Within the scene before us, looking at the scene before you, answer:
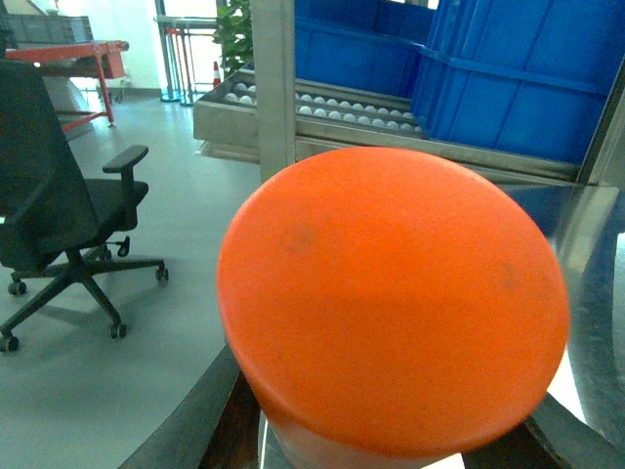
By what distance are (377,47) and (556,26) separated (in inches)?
21.46

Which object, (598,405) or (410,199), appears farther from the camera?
(598,405)

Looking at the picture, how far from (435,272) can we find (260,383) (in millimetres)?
34

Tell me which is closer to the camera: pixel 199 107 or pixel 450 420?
pixel 450 420

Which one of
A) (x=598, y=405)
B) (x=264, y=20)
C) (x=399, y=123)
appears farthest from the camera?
(x=399, y=123)

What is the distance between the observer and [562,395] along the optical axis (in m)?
0.337

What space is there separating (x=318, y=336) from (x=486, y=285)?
0.096 feet

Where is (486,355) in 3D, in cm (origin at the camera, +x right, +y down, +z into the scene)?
(2.6, 1.8, 6.2)

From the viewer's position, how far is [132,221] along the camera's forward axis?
1495mm

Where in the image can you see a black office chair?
[58, 205]

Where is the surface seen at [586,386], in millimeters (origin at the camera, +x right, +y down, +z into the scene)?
(236, 127, 345)

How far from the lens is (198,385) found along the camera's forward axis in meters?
0.075

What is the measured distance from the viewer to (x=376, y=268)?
0.220 ft

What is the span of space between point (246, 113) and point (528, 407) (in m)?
0.752

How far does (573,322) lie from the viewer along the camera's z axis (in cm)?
41.8

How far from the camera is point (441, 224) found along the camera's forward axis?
0.069 metres

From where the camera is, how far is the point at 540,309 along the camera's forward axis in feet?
0.212

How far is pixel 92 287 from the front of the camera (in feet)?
5.007
